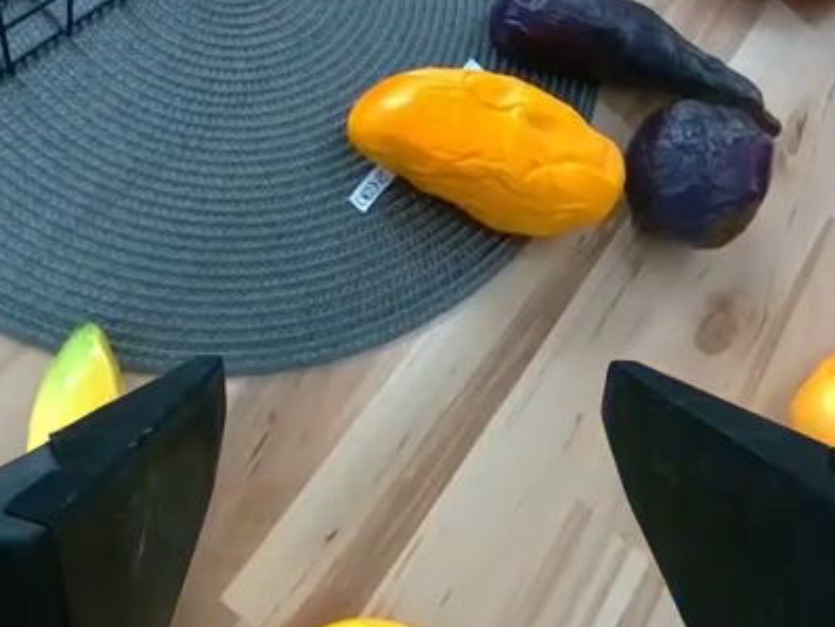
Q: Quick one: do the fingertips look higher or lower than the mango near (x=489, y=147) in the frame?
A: Lower.
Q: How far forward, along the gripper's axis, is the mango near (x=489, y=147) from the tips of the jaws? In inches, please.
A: 6.3 inches.
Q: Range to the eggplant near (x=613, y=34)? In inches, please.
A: 11.9 inches.
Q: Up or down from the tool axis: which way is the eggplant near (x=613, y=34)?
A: Up.
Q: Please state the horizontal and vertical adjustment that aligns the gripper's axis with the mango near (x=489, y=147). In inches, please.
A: 1.4 inches right; 0.5 inches up.
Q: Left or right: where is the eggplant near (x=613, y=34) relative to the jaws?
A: Right.
